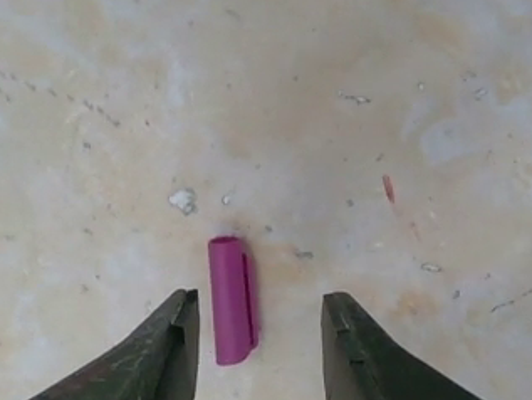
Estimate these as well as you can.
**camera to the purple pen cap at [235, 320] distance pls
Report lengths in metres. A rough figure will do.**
0.22

